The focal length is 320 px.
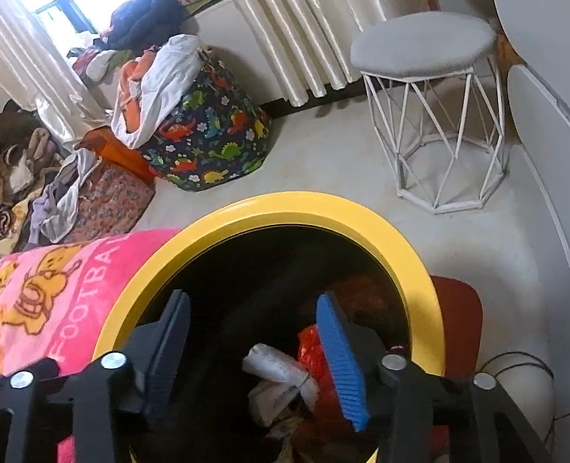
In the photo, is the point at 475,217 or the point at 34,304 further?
the point at 475,217

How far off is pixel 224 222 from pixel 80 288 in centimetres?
26.3

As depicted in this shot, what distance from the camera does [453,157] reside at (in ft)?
2.057

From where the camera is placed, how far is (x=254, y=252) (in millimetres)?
300

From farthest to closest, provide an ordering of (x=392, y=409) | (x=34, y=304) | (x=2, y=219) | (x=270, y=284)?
(x=2, y=219) > (x=34, y=304) > (x=270, y=284) > (x=392, y=409)

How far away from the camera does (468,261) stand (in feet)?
2.309

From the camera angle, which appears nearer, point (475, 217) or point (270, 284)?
point (270, 284)

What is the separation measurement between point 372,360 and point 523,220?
84.1cm

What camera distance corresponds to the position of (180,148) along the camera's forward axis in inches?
46.01

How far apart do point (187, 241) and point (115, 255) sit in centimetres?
16.5

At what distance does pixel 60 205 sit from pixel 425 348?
4.980 ft

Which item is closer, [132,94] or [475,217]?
[475,217]

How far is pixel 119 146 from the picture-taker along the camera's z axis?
1545 mm

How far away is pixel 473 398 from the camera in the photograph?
0.217 ft

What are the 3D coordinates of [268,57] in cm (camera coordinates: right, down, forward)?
(-5.4, -68.7, 113.8)

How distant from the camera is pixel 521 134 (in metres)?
0.528

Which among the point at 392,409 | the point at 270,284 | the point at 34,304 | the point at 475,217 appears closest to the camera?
the point at 392,409

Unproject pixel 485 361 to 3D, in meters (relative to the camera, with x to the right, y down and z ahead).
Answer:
(0.430, 0.273, 0.541)

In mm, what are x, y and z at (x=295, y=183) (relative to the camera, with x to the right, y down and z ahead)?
(40, -177, 1178)

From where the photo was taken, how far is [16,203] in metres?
1.353

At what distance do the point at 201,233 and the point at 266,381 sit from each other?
0.212m

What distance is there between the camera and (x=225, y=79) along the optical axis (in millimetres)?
1175

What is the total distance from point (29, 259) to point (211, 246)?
55.8 cm
